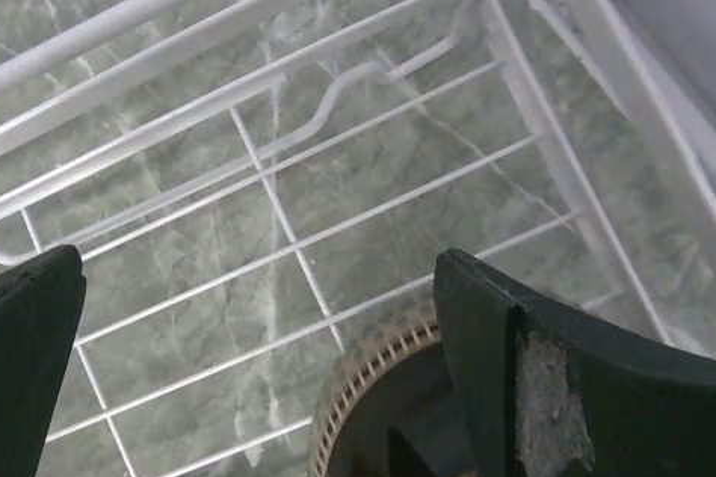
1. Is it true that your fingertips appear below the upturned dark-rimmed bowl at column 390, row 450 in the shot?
no
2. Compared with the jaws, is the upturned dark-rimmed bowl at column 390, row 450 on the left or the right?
right
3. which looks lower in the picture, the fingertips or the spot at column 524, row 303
the spot at column 524, row 303
